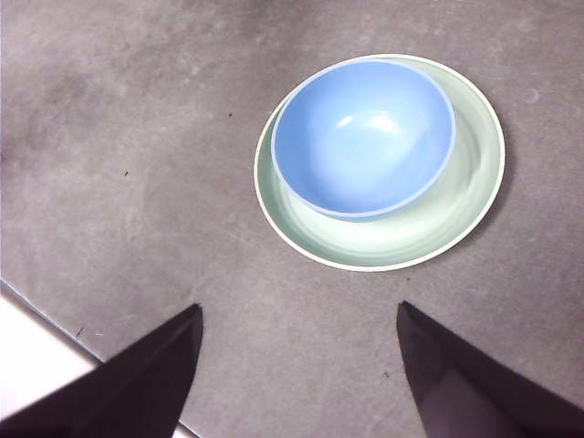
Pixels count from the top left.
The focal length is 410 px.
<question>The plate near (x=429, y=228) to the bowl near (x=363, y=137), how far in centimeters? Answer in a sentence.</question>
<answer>The vector from the plate near (x=429, y=228) to the bowl near (x=363, y=137) has a length of 10.4 centimeters.</answer>
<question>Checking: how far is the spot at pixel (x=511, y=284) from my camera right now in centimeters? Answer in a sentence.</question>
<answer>Measured from the camera, the spot at pixel (x=511, y=284) is 29.8 centimeters away.</answer>
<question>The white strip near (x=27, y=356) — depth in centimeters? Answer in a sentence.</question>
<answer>From the lens, the white strip near (x=27, y=356) is about 36.7 centimeters away.</answer>
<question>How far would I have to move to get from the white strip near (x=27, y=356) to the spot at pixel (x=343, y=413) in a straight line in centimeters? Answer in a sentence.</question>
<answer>The actual distance between the white strip near (x=27, y=356) and the spot at pixel (x=343, y=413) is close to 28.4 centimeters.</answer>
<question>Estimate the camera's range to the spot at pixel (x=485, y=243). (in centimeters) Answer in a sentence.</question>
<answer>The spot at pixel (x=485, y=243) has a depth from the camera of 31.3 centimeters.</answer>
